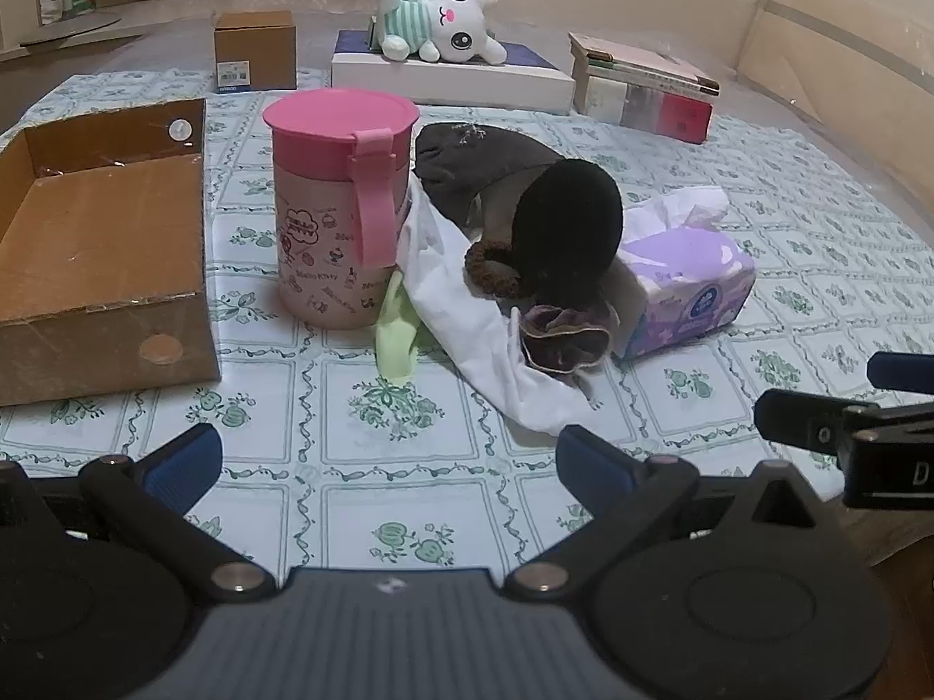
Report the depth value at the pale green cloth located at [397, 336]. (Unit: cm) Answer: approximately 31.4 centimeters
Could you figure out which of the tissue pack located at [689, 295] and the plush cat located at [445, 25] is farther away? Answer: the plush cat
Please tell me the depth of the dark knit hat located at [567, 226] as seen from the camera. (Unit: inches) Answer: approximately 11.5 inches
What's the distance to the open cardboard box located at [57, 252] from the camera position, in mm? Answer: approximately 368 millimeters
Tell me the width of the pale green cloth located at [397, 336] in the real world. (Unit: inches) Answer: approximately 1.0 inches
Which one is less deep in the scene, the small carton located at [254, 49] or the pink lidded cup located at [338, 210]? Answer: the pink lidded cup
